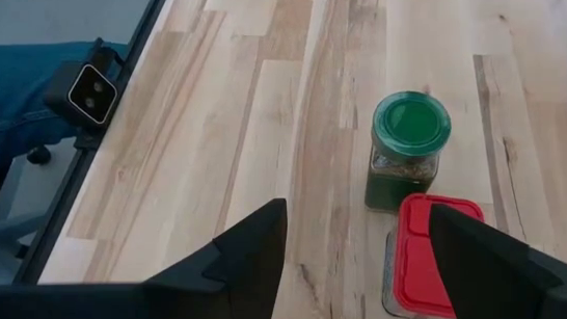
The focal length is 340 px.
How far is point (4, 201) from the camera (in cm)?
108.2
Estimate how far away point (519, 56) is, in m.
0.352
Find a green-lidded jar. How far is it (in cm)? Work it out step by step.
Position in the image: (411, 129)
Opposite edges: (372, 148), (438, 154)
Apparent size = sqrt((438 - 372)^2 + (154 - 148)^2) = 66 px
Actual size ≈ 3.9 cm
Depth = focal length * actual size / apparent size = 340 * 3.9 / 66 = 20.1 cm
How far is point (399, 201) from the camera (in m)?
0.246
